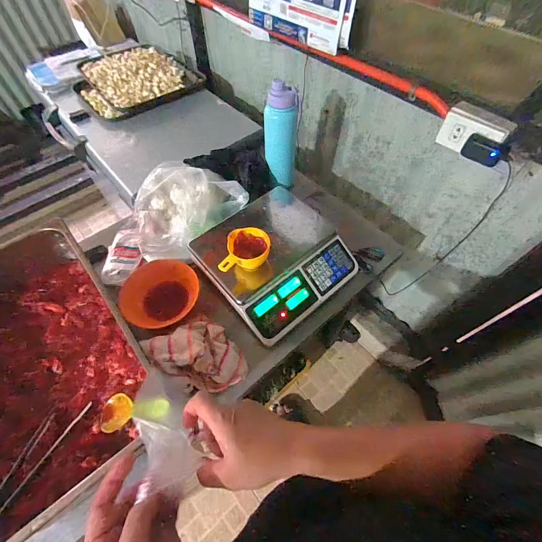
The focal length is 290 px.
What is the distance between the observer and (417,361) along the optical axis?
50.32 inches

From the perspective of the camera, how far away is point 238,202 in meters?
0.744

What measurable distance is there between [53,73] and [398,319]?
1.767m

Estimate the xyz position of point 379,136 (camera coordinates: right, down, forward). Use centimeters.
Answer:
(32.5, -40.5, 86.7)

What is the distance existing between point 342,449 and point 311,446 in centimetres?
3.7

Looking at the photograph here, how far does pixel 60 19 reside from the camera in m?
1.902

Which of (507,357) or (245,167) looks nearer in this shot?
(245,167)

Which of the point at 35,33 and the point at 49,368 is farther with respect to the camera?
the point at 35,33

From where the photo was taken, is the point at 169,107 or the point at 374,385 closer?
the point at 169,107

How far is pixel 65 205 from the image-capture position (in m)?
2.002

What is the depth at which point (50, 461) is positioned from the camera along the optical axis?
46.6 cm

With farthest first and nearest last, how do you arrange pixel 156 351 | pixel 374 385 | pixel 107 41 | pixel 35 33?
pixel 35 33, pixel 107 41, pixel 374 385, pixel 156 351

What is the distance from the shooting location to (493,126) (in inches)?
22.99

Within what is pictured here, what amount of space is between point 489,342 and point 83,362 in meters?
1.189

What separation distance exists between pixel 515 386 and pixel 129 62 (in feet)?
6.030

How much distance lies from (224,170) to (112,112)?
53.0 centimetres

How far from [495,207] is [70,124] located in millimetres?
1378

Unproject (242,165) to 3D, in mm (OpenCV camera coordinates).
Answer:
(-83, -309, 842)

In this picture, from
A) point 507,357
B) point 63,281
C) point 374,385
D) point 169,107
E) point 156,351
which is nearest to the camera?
point 156,351

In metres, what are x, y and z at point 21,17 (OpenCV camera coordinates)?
(-1.581, -1.606, 1.826)

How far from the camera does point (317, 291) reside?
2.189 feet

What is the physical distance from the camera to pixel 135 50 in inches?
48.57

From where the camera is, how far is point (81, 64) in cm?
118.9
